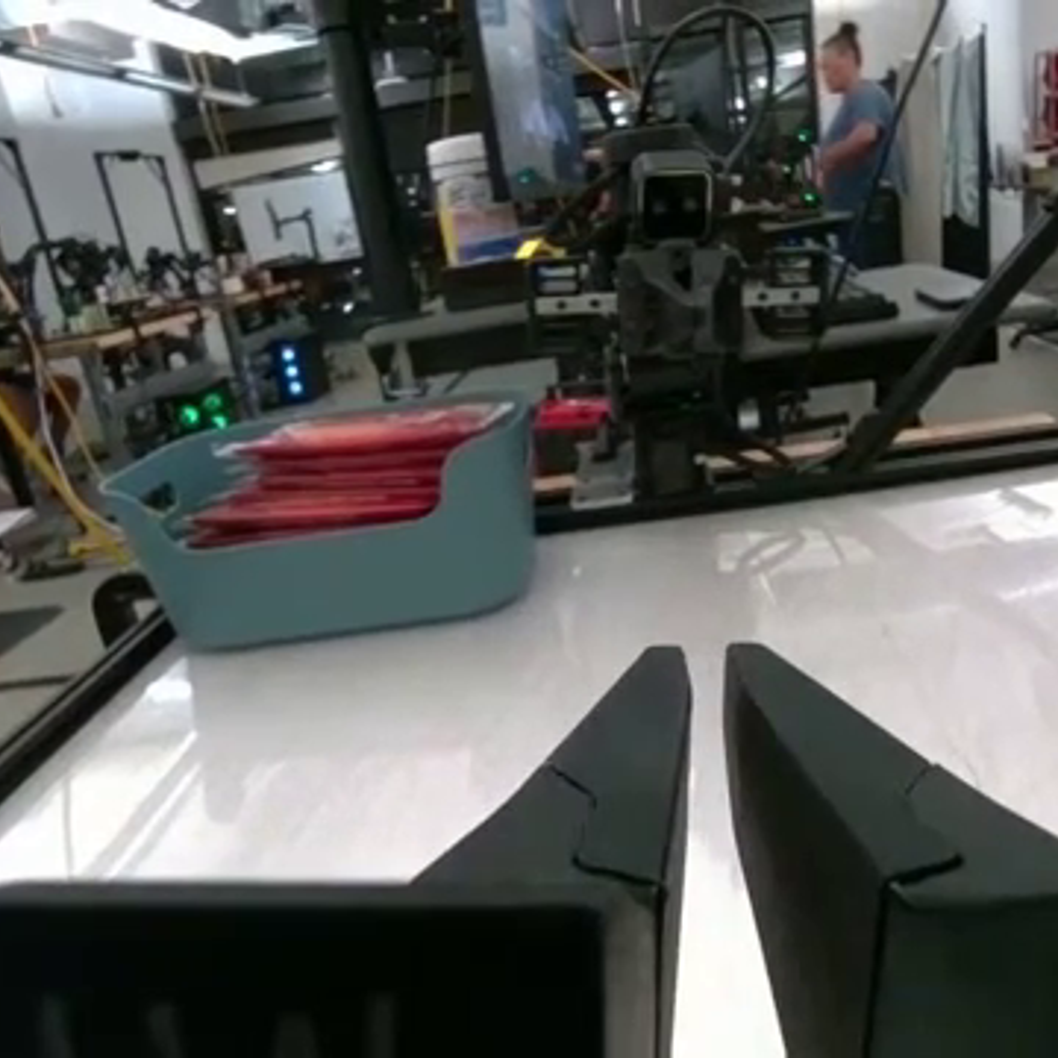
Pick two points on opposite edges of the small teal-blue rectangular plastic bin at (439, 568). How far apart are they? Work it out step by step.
Physical size ≈ 25.4 cm
Edges: (129, 550), (531, 496)
Size in pixels = √((531 - 129)² + (550 - 496)²) = 406 px
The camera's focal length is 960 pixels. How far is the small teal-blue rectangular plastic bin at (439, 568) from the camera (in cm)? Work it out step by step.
Depth = focal length × physical size / size in pixels = 960 × 25.4 / 406 = 60.1 cm
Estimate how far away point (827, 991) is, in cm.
7.4
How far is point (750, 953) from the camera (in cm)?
31.5
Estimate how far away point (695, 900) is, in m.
0.342
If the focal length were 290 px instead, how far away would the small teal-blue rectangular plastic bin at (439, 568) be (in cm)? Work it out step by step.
Depth = focal length × physical size / size in pixels = 290 × 25.4 / 406 = 18.1 cm
